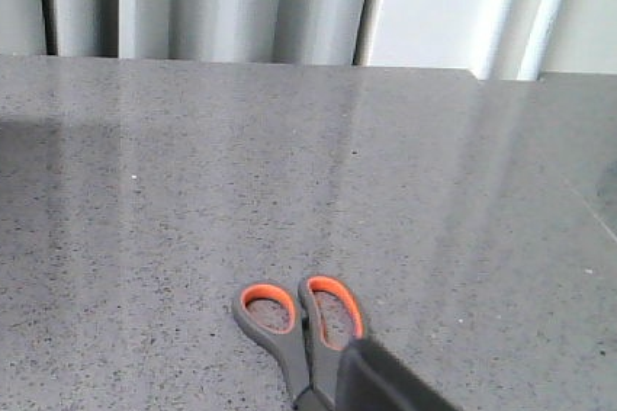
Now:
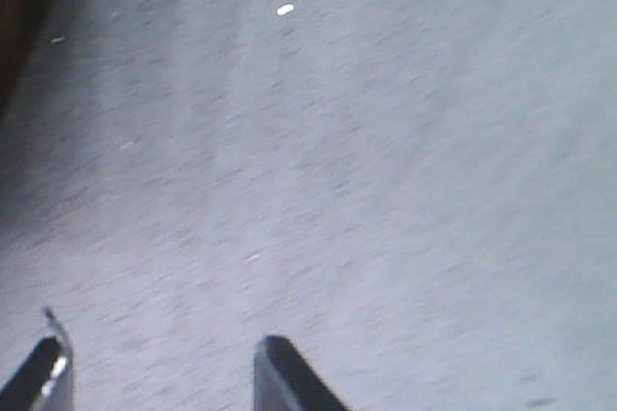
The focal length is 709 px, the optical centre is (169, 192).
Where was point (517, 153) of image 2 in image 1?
[352, 253]
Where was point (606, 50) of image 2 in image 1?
[411, 171]
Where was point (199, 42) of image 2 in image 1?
[58, 210]
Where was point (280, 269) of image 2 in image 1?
[149, 378]
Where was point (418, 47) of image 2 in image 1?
[253, 189]
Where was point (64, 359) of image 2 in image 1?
on the gripper
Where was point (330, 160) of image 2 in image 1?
[187, 282]
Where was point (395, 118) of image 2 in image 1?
[241, 242]
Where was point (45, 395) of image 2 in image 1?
on the gripper
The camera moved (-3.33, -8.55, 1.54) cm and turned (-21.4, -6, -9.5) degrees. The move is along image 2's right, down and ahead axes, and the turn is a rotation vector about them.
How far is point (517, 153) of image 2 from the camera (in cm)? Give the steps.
Match in image 1: (352, 253)
Lens distortion: small
Corrected for the turn = (352, 253) rotated by (21.4, 6, 9.5) degrees = (451, 20)
Shift in y = 20 - 153 = -133 px
Pixels from centre = 20 - 192 = -172 px
Depth = (focal length * move down - pixels from centre * move ahead) / shift = (709 * (-8.55) - (-172) * 1.54) / (-133) = (-6061.95 - (-264.88)) / (-133) = -5797.07 / (-133) = 43.6 cm
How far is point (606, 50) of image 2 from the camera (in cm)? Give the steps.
Match in image 1: (411, 171)
Lens distortion: small
Corrected for the turn = (411, 171) rotated by (21.4, 6, 9.5) degrees = (544, -62)
Shift in y = -62 - 50 = -112 px
Pixels from centre = -62 - 192 = -254 px
Depth = (focal length * move down - pixels from centre * move ahead) / shift = (709 * (-8.55) - (-254) * 1.54) / (-112) = (-6061.95 - (-391.16)) / (-112) = -5670.79 / (-112) = 50.6 cm
